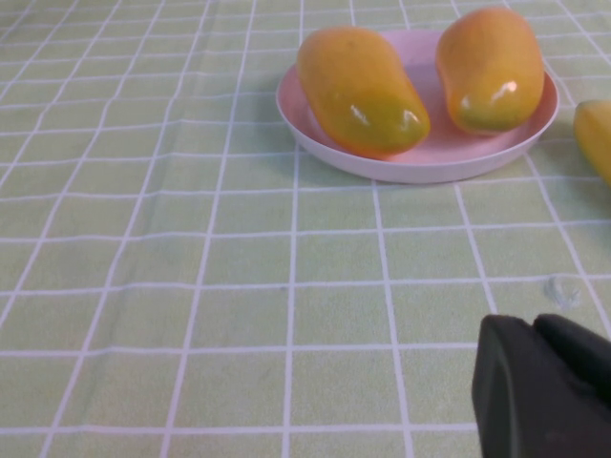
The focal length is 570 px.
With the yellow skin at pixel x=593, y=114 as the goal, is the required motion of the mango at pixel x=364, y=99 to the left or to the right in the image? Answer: Right.
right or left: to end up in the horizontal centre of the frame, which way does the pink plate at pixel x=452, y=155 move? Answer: Left.
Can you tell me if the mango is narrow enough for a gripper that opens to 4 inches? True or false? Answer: True.
